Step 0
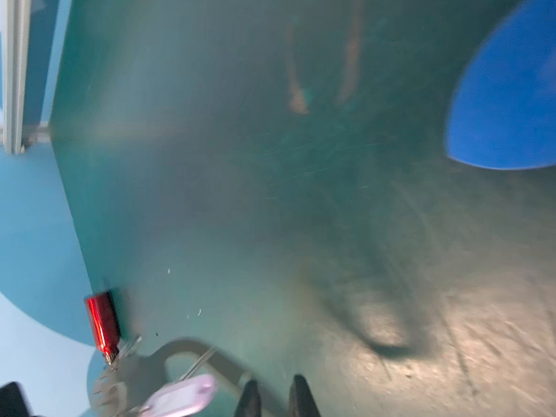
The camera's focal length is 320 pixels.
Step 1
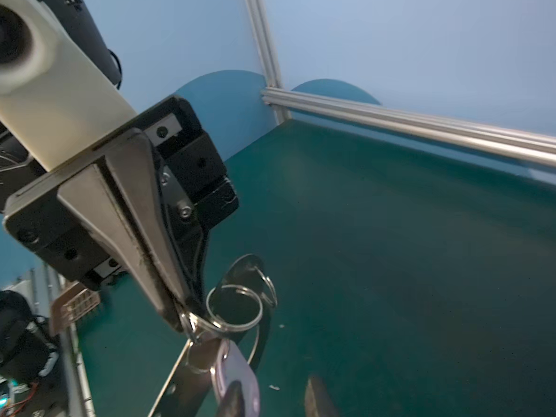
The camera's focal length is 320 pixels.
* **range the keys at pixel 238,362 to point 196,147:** 10.5 centimeters
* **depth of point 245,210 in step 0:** 28.3 centimeters
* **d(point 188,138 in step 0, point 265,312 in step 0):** 18.2 centimeters
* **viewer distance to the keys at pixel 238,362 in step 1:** 12.1 centimeters
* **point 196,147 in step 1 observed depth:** 17.3 centimeters
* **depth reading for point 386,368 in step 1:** 37.0 centimeters
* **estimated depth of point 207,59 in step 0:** 28.3 centimeters
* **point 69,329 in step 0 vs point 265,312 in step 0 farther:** Point 69,329 in step 0
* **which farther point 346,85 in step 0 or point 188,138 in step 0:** Point 188,138 in step 0
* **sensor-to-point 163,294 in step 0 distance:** 45.5 centimeters
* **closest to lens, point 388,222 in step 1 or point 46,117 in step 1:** Point 46,117 in step 1
